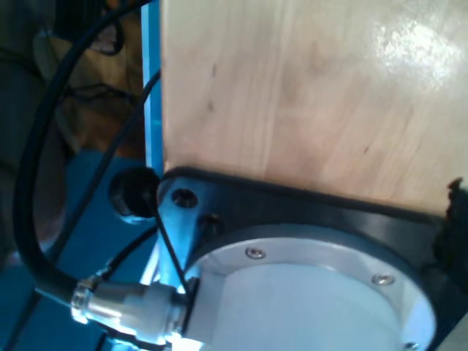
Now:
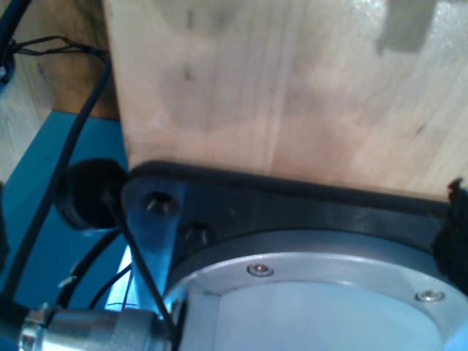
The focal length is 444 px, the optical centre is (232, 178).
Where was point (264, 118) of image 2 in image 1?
[260, 137]
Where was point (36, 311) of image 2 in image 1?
[86, 279]
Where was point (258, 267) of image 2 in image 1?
[254, 250]
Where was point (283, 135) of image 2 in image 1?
[273, 151]
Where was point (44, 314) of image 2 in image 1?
[92, 282]
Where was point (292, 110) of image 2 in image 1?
[279, 132]
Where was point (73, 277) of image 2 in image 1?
[109, 268]
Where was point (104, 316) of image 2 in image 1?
[137, 286]
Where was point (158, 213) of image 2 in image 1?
[182, 206]
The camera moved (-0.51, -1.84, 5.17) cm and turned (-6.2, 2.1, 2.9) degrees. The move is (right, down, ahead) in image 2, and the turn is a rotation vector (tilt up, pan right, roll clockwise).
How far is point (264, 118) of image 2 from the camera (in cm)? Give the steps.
Match in image 1: (260, 137)
Lens distortion: small
Without the rotation = (260, 137) rotated by (6.2, -2.1, -2.9) degrees = (241, 87)
Parallax in y = 87 − 118 = -31 px
Pixels from centre = 87 − 178 = -91 px
Depth = (focal length × move down − pixels from centre × move ahead) / parallax = (444 × (-1.84) − (-91) × 5.17) / (-31) = (-816.96 − (-470.47)) / (-31) = -346.49 / (-31) = 11.2 cm
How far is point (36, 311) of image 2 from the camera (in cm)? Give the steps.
Match in image 1: (86, 279)
Lens distortion: small
Without the rotation = (86, 279) rotated by (6.2, -2.1, -2.9) degrees = (75, 238)
Parallax in y = 238 − 311 = -73 px
Pixels from centre = 238 − 178 = 60 px
Depth = (focal length × move down − pixels from centre × move ahead) / parallax = (444 × (-1.84) − 60 × 5.17) / (-73) = (-816.96 − 310.2) / (-73) = -1127.16 / (-73) = 15.4 cm
